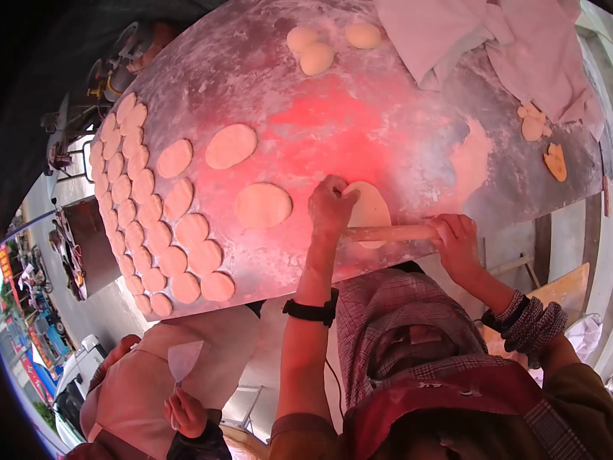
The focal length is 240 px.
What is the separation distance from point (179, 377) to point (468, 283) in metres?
0.652

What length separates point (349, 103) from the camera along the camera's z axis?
40.3 centimetres

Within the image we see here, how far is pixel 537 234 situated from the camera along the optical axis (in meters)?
0.916

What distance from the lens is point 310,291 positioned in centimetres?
32.3

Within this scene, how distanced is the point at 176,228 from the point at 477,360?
2.352ft

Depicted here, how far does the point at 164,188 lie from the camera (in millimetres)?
572

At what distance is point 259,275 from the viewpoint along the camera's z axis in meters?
0.526

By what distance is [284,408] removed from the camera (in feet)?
0.783

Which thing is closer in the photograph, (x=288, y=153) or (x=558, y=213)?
(x=288, y=153)

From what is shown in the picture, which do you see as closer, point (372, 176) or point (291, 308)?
point (291, 308)

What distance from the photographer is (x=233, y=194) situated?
497 millimetres

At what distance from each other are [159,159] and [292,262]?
18.16 inches

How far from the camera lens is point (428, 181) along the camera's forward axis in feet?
1.287

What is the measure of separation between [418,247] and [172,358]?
652mm

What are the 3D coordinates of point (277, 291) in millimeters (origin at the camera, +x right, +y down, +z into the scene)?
(-71, 144, 540)

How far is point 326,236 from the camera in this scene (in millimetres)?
337

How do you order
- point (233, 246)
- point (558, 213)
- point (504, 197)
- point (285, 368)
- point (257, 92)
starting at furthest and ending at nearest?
point (558, 213), point (233, 246), point (257, 92), point (504, 197), point (285, 368)

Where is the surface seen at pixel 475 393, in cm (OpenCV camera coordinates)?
(16.4, 16.7, 14.7)

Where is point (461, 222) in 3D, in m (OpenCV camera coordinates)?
(0.254, -0.015, 0.328)

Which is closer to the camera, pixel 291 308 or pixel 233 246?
pixel 291 308

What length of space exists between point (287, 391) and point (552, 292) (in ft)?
3.449

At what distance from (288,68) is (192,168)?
0.315m

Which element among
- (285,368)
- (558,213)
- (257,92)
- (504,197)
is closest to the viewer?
(285,368)
